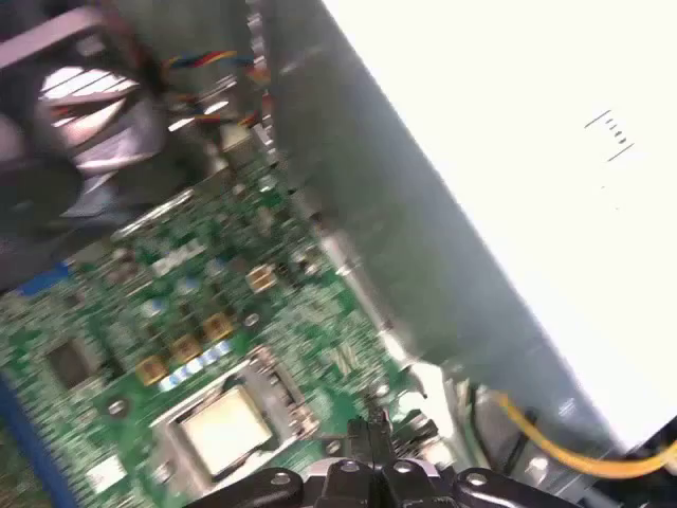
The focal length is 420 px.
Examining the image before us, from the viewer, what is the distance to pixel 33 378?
0.182m

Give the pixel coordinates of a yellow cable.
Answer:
[550, 446]

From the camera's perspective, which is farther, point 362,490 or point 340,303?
point 340,303

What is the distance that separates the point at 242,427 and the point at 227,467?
0.018m

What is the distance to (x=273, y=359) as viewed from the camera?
0.193 meters

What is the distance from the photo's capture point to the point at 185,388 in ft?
0.611

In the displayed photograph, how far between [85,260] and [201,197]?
0.065 m

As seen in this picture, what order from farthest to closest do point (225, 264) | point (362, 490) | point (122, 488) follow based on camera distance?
point (225, 264) > point (122, 488) > point (362, 490)

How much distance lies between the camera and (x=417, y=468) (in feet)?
0.313

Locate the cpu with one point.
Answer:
(224, 429)

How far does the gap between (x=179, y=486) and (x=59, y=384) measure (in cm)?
6.9

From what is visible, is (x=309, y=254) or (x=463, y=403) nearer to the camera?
(x=463, y=403)

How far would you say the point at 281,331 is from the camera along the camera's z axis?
199 mm

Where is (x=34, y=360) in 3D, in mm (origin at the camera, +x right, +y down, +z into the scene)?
(-135, 45, 183)

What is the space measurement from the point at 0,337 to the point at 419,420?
0.630 ft

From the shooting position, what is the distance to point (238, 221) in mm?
227

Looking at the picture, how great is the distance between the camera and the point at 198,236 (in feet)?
0.731

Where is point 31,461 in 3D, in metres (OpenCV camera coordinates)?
(-0.133, 0.087, 0.178)

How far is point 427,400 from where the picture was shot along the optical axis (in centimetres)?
19.6
